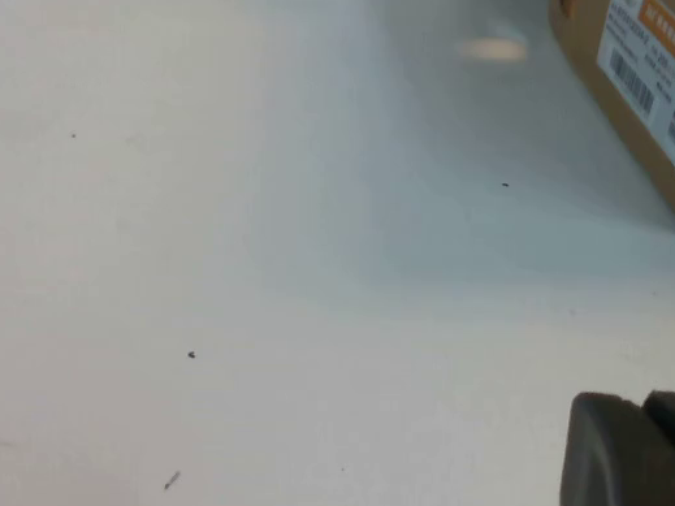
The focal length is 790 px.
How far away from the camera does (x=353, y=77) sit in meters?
0.440

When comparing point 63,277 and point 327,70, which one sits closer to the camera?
point 63,277

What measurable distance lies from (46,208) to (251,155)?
96 mm

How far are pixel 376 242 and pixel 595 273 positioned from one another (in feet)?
0.294

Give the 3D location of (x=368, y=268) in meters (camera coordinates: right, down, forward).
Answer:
(0.013, 0.006, 0.320)

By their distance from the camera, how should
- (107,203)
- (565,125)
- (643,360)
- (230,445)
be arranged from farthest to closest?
(565,125) > (107,203) > (643,360) > (230,445)

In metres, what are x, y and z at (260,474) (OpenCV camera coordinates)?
(-0.024, 0.070, 0.246)

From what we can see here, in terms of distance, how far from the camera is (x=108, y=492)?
0.239 metres

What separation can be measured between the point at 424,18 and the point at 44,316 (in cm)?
30.9

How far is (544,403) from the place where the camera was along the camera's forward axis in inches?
10.62

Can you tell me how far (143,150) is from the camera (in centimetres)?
38.1

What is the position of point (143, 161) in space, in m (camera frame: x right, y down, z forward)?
(-0.091, -0.043, 0.373)

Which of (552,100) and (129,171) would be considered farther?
(552,100)

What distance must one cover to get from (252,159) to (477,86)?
0.450 ft

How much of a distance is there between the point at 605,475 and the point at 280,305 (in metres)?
0.222

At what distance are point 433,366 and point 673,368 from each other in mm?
86

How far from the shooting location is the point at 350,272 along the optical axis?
0.319m

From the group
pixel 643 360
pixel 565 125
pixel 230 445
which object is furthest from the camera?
pixel 565 125

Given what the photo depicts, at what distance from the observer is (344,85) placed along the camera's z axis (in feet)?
1.424

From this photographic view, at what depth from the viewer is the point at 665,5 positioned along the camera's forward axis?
35.0cm

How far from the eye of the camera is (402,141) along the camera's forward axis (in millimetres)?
393

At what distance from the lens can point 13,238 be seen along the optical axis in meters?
0.329

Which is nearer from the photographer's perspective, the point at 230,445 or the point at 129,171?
the point at 230,445
